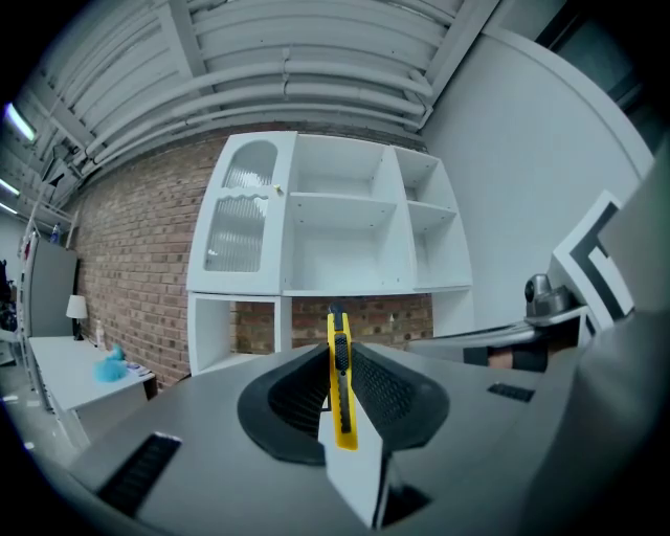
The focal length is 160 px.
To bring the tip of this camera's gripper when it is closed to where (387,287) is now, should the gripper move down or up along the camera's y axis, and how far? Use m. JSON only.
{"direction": "down", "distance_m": 0.040}

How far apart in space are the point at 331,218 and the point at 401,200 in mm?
282

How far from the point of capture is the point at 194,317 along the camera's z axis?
35.9 cm

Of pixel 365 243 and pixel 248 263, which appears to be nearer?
pixel 248 263

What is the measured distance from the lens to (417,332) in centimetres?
74.4

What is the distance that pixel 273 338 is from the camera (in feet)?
2.14

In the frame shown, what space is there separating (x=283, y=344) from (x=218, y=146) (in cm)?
135.3

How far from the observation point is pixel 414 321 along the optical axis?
75.3 centimetres

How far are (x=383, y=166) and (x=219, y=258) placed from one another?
74.3cm

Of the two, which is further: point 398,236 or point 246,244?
point 398,236

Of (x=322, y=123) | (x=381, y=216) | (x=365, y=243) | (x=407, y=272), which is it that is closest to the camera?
(x=407, y=272)

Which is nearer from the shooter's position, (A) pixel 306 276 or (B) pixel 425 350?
(B) pixel 425 350

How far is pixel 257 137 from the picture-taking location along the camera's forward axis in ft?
1.62

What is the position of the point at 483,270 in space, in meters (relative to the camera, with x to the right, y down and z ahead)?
(0.821, 0.036, 0.693)

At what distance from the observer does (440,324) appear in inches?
25.62

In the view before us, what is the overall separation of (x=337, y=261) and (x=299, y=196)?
32.6cm

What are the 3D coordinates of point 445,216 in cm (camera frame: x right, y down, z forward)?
(46.9, -20.7, 58.4)

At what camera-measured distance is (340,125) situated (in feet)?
3.23

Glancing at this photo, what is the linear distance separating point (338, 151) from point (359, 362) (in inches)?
30.60

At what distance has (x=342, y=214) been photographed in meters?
0.60

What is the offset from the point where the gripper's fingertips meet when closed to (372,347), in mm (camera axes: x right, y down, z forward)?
(17, 4, -11)

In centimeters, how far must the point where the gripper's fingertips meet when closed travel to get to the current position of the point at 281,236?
38.5

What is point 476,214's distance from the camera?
71.7 cm

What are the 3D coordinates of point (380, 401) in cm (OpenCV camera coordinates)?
(2.4, 7.6, 6.9)

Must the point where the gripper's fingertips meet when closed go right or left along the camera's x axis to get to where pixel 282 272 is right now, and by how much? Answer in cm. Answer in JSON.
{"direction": "left", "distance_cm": 16.5}

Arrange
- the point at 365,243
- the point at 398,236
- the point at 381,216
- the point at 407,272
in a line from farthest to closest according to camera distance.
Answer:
1. the point at 365,243
2. the point at 381,216
3. the point at 398,236
4. the point at 407,272

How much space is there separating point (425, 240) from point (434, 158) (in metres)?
0.42
